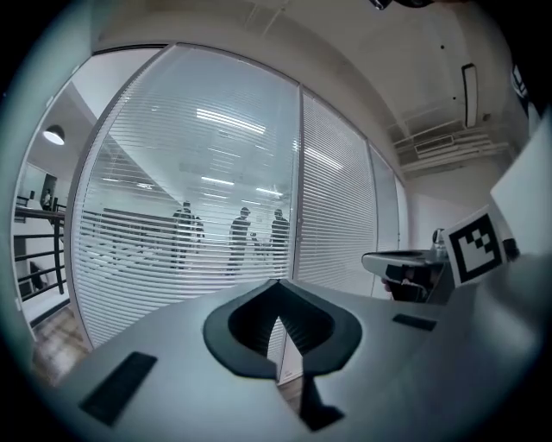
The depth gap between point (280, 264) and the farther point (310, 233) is 4 inches.
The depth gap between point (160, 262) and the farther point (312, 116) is 17 inches.
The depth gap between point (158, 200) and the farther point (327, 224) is 15 inches.
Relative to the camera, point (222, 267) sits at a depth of 18 inches.
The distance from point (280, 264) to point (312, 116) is 40 inches.
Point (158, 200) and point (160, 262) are 9 inches apart.
